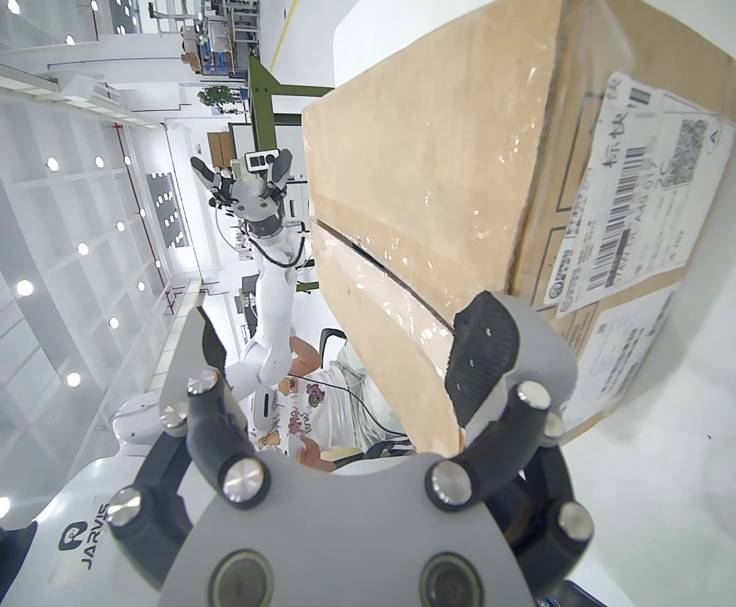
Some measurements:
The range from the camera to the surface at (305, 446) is 0.745 m.
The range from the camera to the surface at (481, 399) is 0.078 m.
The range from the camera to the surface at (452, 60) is 0.094 m.
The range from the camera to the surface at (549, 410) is 0.068 m.
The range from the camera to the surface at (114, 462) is 0.383 m.
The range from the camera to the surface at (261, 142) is 0.802 m.
